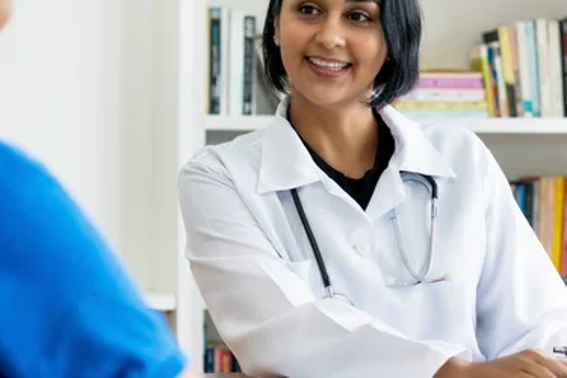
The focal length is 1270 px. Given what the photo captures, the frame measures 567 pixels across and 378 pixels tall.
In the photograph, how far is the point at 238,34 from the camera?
315cm

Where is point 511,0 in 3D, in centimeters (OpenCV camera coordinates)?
(62, -51, 342)

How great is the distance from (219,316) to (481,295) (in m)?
0.46

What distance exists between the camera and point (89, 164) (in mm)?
3191

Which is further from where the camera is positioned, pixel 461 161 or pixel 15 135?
pixel 15 135

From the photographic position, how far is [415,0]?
2.24 m

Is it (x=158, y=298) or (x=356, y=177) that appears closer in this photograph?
(x=356, y=177)

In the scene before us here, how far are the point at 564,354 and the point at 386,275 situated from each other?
0.34 m

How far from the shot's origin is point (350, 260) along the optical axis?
199 cm

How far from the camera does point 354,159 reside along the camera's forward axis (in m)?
2.18

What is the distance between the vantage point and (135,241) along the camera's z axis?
10.7ft

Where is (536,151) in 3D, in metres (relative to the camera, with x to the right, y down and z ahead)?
(0.68, -0.10, 3.44)

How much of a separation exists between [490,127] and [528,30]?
30 cm

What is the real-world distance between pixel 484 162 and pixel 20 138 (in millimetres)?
1385

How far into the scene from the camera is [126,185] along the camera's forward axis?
127 inches

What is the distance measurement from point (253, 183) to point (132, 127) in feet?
4.15

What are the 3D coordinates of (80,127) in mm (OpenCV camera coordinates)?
(-504, -152, 3174)

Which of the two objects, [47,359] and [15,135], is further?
[15,135]

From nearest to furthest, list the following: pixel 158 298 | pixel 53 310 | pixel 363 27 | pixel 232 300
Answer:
pixel 53 310, pixel 232 300, pixel 363 27, pixel 158 298

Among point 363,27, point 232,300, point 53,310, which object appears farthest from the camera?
point 363,27

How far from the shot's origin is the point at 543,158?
135 inches

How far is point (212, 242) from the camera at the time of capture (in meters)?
1.93

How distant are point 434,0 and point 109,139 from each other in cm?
94
